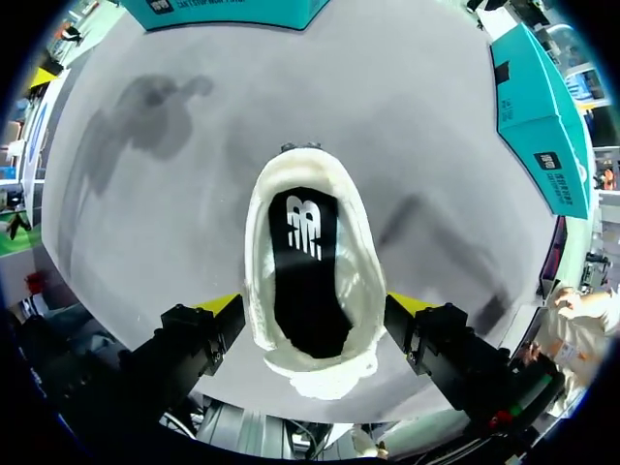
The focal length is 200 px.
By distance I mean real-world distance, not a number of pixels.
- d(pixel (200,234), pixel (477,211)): 37.4 cm
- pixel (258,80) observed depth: 20.0 cm
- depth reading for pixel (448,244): 23.4 cm
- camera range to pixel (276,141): 20.9 cm
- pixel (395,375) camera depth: 25.2 cm
